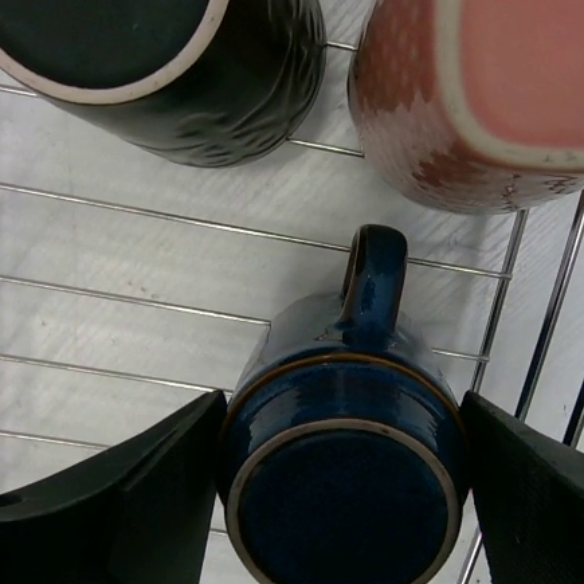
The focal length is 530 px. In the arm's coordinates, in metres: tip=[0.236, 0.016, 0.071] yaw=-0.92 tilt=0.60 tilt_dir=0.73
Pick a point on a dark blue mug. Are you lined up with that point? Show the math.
Dark blue mug: pixel (341, 498)
Where the gripper would land, going straight down: (339, 393)
Gap right in the image ≈ 0.003 m
Gap up in the image ≈ -0.003 m
Image right, in the arm's axes = (cos(yaw), sin(yaw)) = (cos(-0.92), sin(-0.92)) = (0.606, -0.796)
Image up, in the arm's axes = (-sin(yaw), cos(yaw)) = (0.796, 0.606)
Move = gap right × image right + gap up × image up = 0.003 × (0.606, -0.796) + (-0.003) × (0.796, 0.606) = (-0.001, -0.004) m
New position = tip + move = (0.236, 0.016) + (-0.001, -0.004) = (0.235, 0.012) m
Length of the move = √((-0.001)² + (-0.004)²) = 0.004 m
Lined up (within 0.02 m)? 0.004 < 0.02, so yes
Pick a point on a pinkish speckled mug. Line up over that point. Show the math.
Pinkish speckled mug: pixel (536, 94)
Where the gripper would land, going straight down: (339, 393)
Gap right in the image ≈ 0.032 m
Gap up in the image ≈ 0.070 m
Image right, in the arm's axes = (cos(yaw), sin(yaw)) = (cos(-0.92), sin(-0.92)) = (0.606, -0.796)
Image up, in the arm's axes = (-sin(yaw), cos(yaw)) = (0.796, 0.606)
Move = gap right × image right + gap up × image up = 0.032 × (0.606, -0.796) + 0.070 × (0.796, 0.606) = (0.075, 0.017) m
New position = tip + move = (0.236, 0.016) + (0.075, 0.017) = (0.311, 0.033) m
Length of the move = √(0.075² + 0.017²) = 0.077 m
Already lined up (within 0.02 m)? 0.077 ≥ 0.02, so no
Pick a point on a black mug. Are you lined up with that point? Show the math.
Black mug: pixel (175, 69)
Where the gripper would land, going straight down: (339, 393)
Gap right in the image ≈ -0.024 m
Gap up in the image ≈ 0.075 m
Image right, in the arm's axes = (cos(yaw), sin(yaw)) = (cos(-0.92), sin(-0.92)) = (0.606, -0.796)
Image up, in the arm's axes = (-sin(yaw), cos(yaw)) = (0.796, 0.606)
Move = gap right × image right + gap up × image up = -0.024 × (0.606, -0.796) + 0.075 × (0.796, 0.606) = (0.045, 0.065) m
New position = tip + move = (0.236, 0.016) + (0.045, 0.065) = (0.281, 0.081) m
Length of the move = √(0.045² + 0.065²) = 0.079 m
Lined up (within 0.02 m)? 0.079 ≥ 0.02, so no
